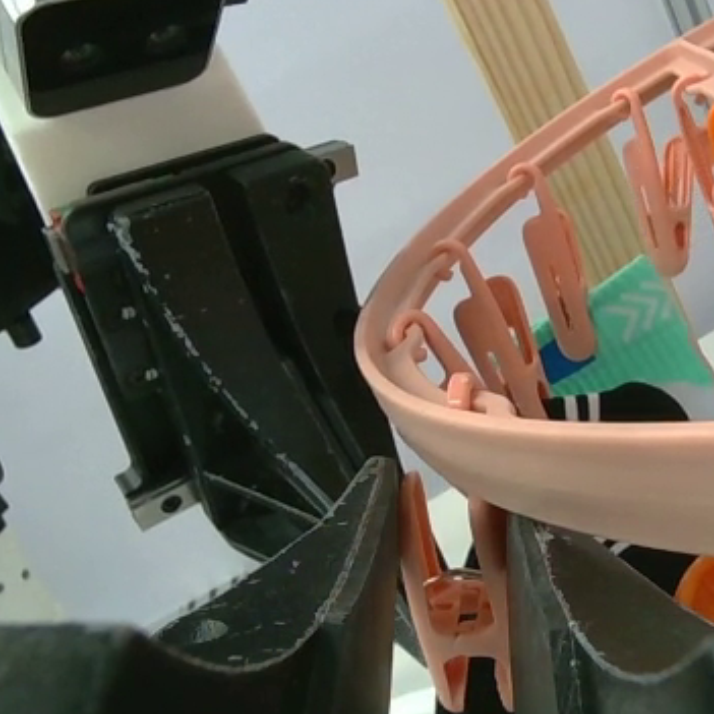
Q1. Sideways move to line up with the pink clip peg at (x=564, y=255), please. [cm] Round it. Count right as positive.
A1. 3

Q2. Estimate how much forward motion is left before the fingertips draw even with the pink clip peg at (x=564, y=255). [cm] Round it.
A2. 8

